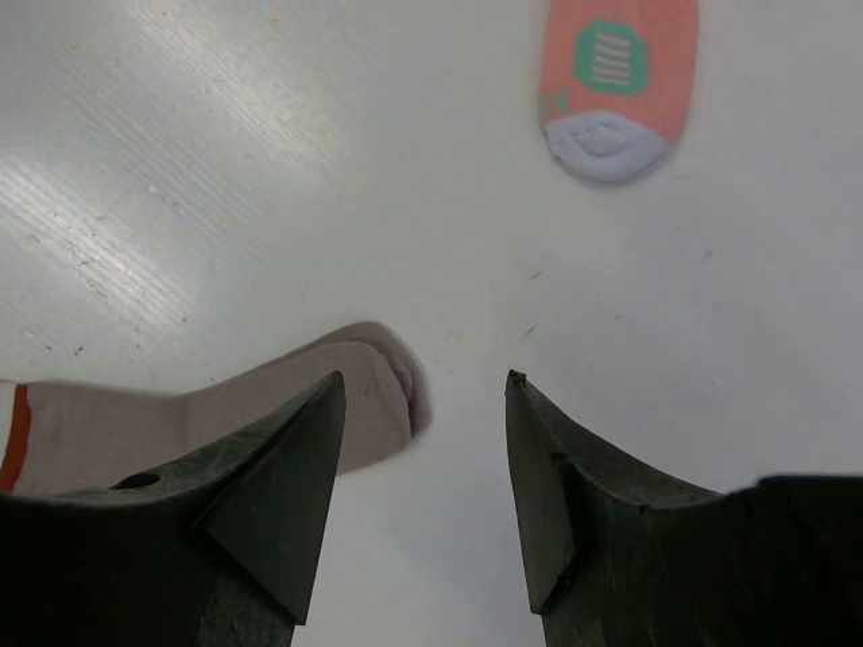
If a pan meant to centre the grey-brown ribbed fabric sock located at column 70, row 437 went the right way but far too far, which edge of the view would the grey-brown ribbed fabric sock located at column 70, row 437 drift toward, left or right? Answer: Right
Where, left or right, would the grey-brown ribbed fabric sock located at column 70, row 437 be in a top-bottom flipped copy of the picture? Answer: Left
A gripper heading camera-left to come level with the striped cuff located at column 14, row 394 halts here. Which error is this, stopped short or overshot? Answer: Stopped short
